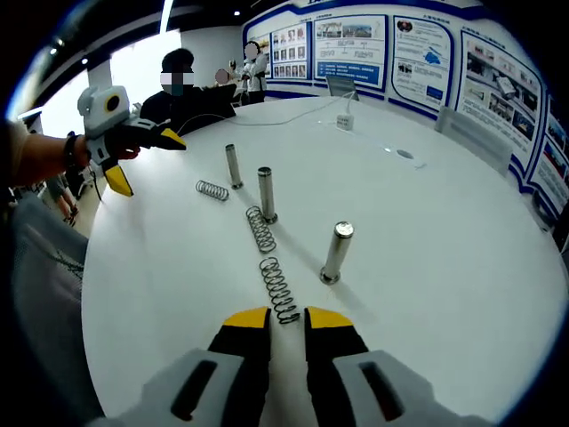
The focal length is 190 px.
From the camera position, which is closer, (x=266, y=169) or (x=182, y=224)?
(x=266, y=169)

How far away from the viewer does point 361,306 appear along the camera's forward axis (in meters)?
0.123

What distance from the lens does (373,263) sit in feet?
0.491

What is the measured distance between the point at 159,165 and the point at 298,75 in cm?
312.8

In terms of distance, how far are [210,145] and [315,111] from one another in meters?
0.391

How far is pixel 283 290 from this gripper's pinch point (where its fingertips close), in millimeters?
16

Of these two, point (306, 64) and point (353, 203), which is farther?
point (306, 64)

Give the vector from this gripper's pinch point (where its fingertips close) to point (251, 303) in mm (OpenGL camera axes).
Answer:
(-32, 0, -2)

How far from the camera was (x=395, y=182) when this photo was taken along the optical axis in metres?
0.243

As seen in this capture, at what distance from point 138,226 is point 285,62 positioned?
357.1cm

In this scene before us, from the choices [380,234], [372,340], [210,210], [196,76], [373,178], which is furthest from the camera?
[196,76]

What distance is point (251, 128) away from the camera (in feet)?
1.393

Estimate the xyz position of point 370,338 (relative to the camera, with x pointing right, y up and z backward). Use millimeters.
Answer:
(58, -84, -104)

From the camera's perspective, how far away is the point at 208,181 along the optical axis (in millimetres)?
251

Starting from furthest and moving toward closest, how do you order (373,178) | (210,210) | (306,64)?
1. (306,64)
2. (373,178)
3. (210,210)

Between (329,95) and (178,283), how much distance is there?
285.6 cm

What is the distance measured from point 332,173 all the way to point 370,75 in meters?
2.273

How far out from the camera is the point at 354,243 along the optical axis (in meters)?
0.167

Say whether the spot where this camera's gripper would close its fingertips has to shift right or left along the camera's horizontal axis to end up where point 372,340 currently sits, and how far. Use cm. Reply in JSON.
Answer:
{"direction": "right", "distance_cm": 5.6}

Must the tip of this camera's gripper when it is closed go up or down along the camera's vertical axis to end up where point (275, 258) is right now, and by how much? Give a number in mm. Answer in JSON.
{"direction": "up", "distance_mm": 29}

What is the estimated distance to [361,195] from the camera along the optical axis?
0.722 feet

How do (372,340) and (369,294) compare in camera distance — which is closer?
(372,340)

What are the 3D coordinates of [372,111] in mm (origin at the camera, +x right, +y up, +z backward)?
(367, 477, -662)

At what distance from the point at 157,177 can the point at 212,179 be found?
0.130 metres

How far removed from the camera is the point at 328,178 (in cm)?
24.7

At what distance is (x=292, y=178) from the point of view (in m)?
0.247

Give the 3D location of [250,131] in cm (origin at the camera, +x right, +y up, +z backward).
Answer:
(-9.2, 21.5, -40.9)
